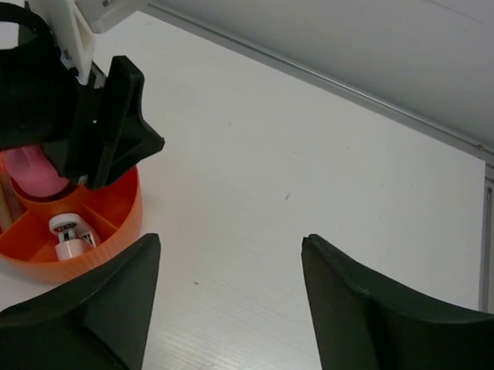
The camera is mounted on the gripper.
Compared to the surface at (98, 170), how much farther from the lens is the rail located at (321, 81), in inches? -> ~14.7 inches.
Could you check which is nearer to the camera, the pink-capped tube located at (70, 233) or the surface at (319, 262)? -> The surface at (319, 262).
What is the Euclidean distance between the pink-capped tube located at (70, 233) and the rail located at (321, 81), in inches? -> ~18.7 inches.
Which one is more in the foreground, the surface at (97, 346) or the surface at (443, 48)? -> The surface at (97, 346).
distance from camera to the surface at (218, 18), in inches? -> ~25.2 inches.
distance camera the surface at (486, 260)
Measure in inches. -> ~19.4 inches.
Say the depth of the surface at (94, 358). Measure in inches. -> ~3.1 inches.
